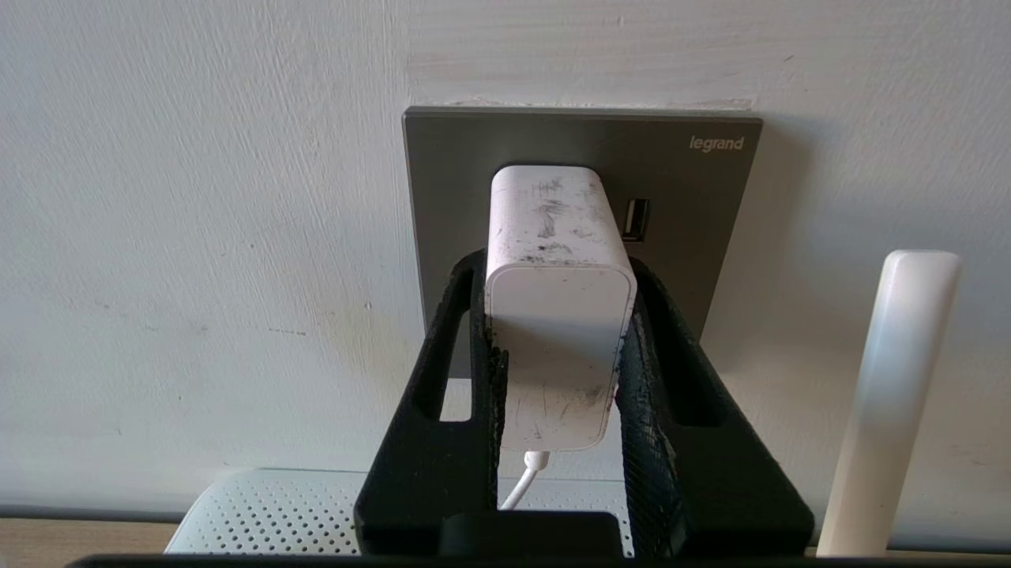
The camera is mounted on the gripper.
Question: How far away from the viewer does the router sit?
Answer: The router is at a depth of 21.3 cm.

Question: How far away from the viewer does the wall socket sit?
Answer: The wall socket is at a depth of 12.9 cm.

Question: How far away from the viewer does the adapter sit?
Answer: The adapter is at a depth of 9.9 cm.

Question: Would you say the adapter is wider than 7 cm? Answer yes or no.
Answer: no

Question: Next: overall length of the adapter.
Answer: The longest visible dimension of the adapter is 6.8 cm.

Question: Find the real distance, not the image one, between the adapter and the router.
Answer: Taking depth into account, the adapter and the router are 18.2 cm apart.

